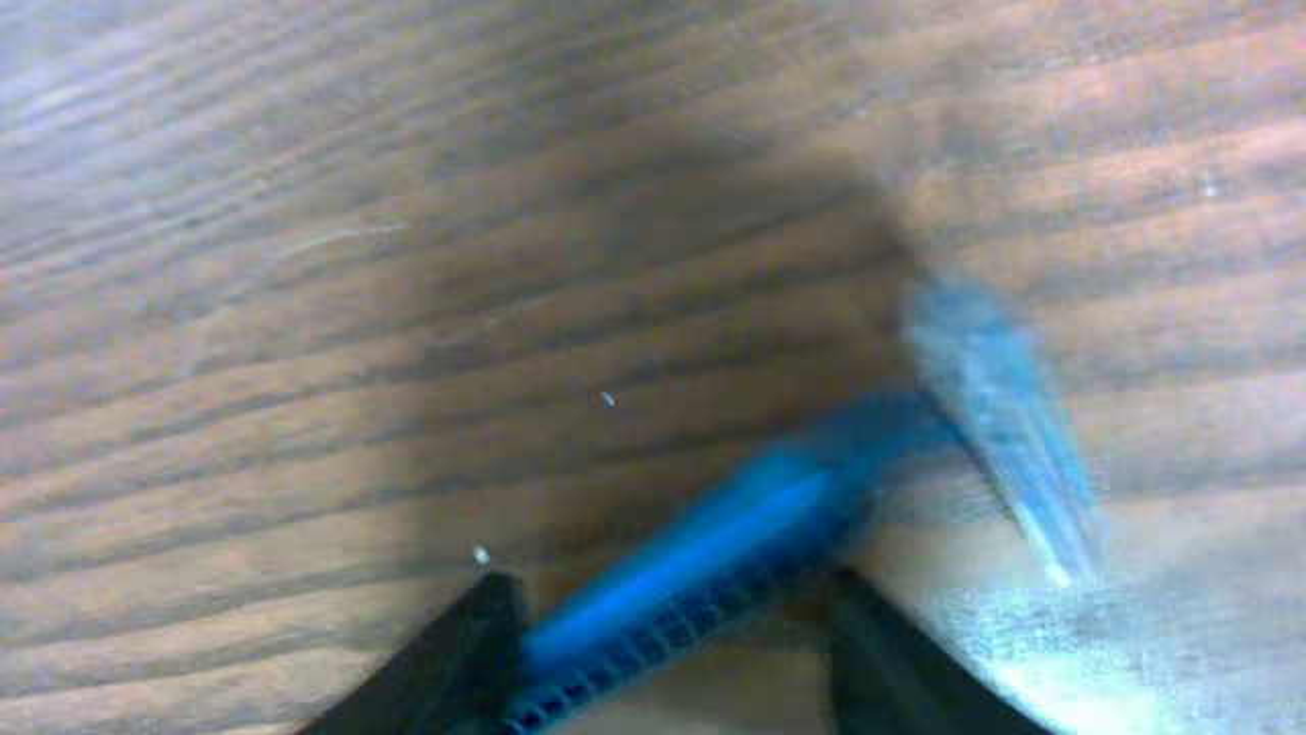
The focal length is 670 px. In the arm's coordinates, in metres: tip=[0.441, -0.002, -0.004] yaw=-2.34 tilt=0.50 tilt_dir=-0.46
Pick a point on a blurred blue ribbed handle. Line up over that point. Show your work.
Blurred blue ribbed handle: pixel (715, 552)
Where the gripper would land: (651, 604)
Error right in the picture ≈ 0.009 m
Error up in the picture ≈ 0.010 m
Picture right, in the arm's axes = (cos(yaw), sin(yaw)) = (cos(-2.34), sin(-2.34)) = (-0.696, -0.718)
Picture up, in the arm's axes = (-sin(yaw), cos(yaw)) = (0.718, -0.696)
Move = error right × picture right + error up × picture up = 0.009 × (-0.696, -0.718) + 0.010 × (0.718, -0.696) = (0.001, -0.013) m
New position = tip + move = (0.441, -0.002) + (0.001, -0.013) = (0.442, -0.015) m
Length of the move = √(0.001² + (-0.013)²) = 0.013 m
Lined up to begin with (within 0.02 m)? 0.013 < 0.02, so yes
